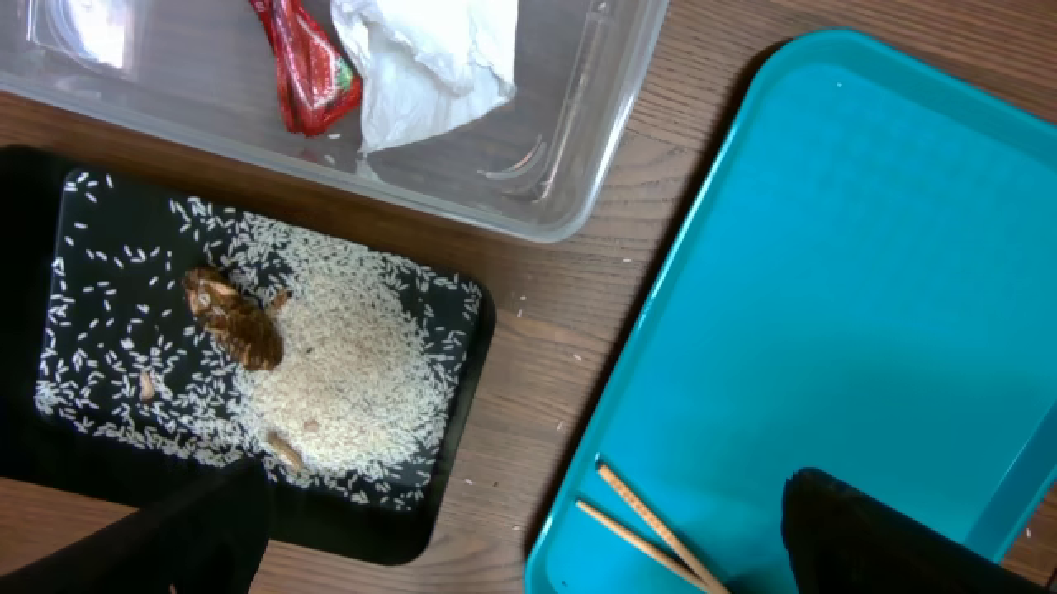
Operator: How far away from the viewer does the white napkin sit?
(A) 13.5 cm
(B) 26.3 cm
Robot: B
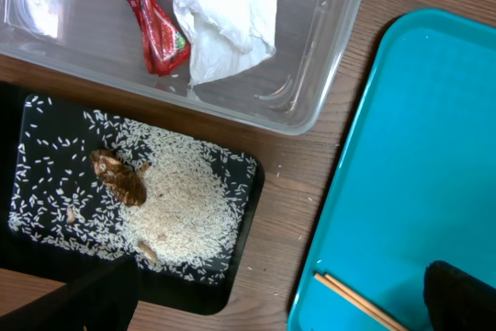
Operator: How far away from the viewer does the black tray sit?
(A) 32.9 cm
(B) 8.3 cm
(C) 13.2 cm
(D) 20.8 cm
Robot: A
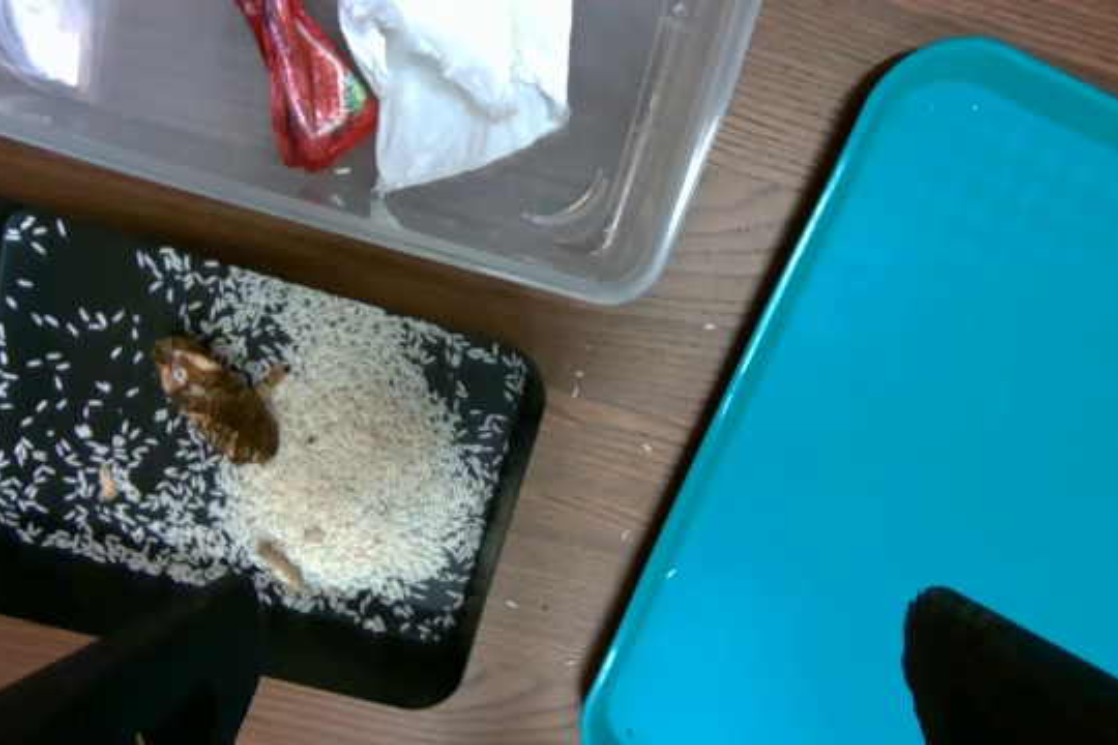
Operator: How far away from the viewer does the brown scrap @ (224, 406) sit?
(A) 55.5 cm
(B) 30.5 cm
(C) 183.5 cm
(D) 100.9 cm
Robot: B
